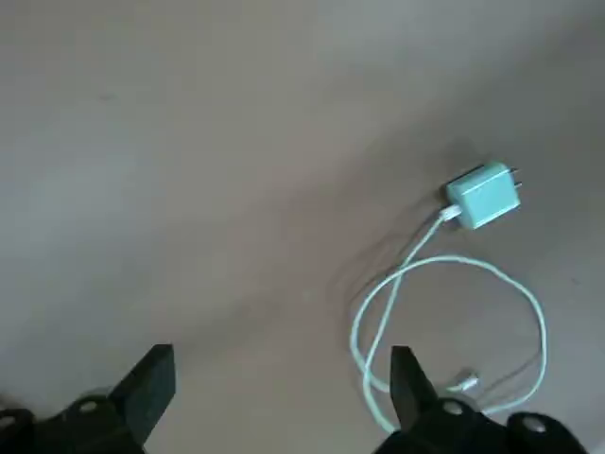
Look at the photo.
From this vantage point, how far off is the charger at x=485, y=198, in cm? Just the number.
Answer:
30.0
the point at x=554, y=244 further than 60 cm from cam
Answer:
no
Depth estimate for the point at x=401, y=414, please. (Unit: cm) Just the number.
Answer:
12.1
